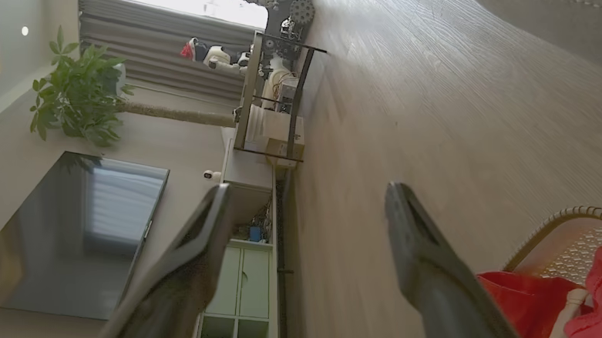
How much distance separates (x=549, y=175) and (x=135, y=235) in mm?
2341

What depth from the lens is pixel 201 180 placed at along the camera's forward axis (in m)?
2.942

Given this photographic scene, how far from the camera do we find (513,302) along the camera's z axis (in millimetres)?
443

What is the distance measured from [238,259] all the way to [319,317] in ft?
1.697

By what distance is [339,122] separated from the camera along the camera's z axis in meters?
1.875

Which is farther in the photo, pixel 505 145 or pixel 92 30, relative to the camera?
pixel 92 30

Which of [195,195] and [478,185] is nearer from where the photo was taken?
[478,185]

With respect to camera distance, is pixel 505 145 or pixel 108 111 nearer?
pixel 505 145

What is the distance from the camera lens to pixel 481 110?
0.805 meters

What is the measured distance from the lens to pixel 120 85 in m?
3.621

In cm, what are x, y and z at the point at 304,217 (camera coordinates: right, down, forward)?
(1.8, 28.7, 231.8)

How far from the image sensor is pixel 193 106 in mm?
3859

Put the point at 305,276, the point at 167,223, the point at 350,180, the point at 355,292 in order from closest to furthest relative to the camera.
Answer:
the point at 355,292 < the point at 350,180 < the point at 305,276 < the point at 167,223

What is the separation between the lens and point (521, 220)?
66.0 centimetres

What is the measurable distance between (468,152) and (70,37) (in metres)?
4.309

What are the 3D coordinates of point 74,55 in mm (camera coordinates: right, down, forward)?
(-2355, -1174, 3903)

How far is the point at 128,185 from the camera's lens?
2.769 meters

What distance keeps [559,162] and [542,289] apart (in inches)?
9.98

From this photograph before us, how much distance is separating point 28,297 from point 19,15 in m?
2.757

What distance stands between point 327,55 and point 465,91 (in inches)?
64.75

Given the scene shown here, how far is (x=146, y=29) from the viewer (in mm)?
3799

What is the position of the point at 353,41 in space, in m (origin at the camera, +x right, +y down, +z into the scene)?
(0.260, -0.630, 1.859)

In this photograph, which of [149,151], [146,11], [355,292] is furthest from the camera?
[146,11]
